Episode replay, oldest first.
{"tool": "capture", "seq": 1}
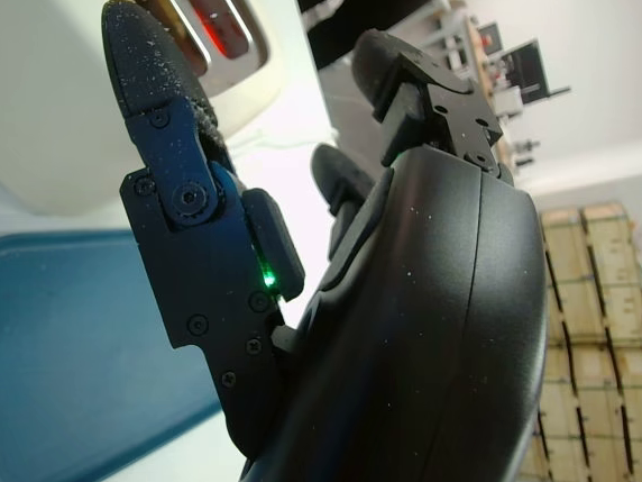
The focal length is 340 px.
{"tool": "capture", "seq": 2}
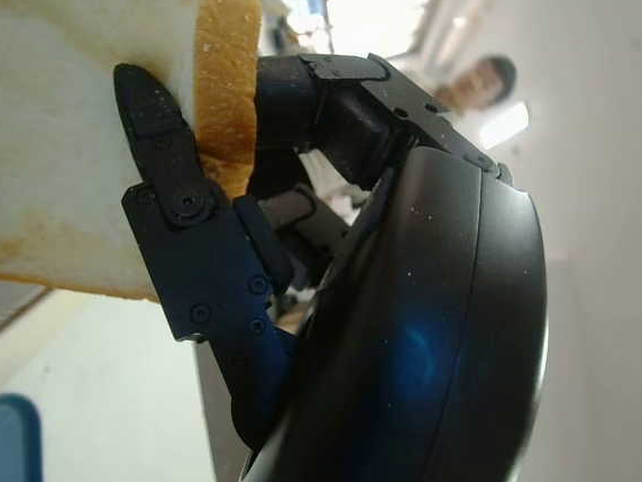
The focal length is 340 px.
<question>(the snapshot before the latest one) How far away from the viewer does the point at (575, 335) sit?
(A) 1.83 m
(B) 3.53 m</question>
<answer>B</answer>
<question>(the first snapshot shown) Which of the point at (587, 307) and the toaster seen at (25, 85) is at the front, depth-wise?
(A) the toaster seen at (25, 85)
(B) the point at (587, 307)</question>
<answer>A</answer>
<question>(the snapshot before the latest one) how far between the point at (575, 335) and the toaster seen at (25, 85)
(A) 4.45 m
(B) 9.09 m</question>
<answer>A</answer>
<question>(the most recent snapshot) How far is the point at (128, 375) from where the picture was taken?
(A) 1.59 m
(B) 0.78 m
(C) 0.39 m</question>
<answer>C</answer>
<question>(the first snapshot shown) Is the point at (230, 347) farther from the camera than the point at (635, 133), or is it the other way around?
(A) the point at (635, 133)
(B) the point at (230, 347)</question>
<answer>A</answer>
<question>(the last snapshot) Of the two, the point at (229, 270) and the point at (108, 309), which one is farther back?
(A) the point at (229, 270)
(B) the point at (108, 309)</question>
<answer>B</answer>
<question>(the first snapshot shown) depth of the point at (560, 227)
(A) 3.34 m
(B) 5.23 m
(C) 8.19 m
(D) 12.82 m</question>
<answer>A</answer>
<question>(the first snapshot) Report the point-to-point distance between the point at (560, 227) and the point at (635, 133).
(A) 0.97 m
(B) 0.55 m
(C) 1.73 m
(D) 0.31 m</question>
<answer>A</answer>
